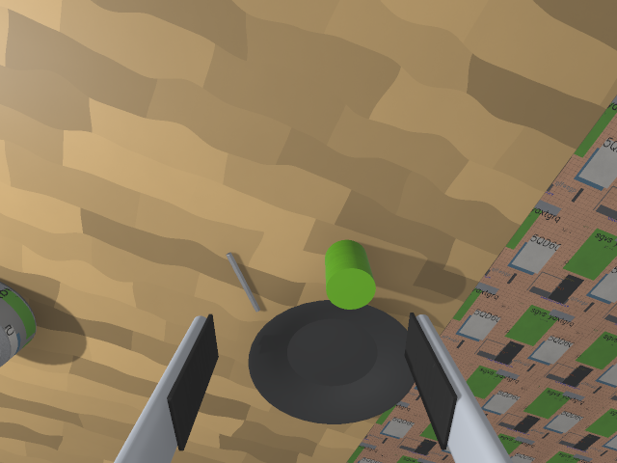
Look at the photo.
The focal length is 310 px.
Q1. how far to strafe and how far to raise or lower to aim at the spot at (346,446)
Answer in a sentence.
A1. You point straight at the spot at (346,446) after moving 1.6 inches to the right and 11.0 inches down.

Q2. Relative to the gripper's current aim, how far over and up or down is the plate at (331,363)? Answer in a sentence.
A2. Aiming the tool tip at the plate without moving forward requires 0.8 inches to the right and 5.8 inches down.

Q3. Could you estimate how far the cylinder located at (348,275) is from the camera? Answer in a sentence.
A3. The distance from the camera to the cylinder located at (348,275) is 8.2 inches.

